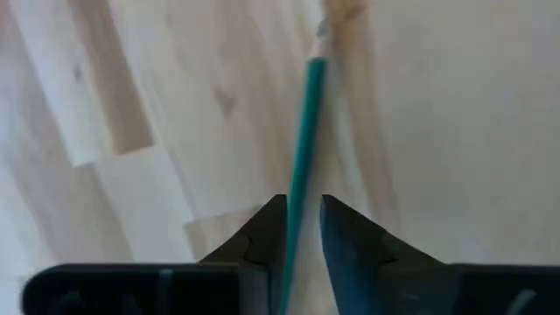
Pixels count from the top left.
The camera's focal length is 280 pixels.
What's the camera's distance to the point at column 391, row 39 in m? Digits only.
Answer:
0.113
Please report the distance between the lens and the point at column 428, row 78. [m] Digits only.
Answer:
0.115
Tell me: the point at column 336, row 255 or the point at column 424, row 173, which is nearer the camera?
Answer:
point at column 336, row 255
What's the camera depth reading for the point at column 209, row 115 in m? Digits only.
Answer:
0.125
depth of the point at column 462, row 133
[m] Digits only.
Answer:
0.118
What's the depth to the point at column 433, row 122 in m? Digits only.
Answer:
0.118
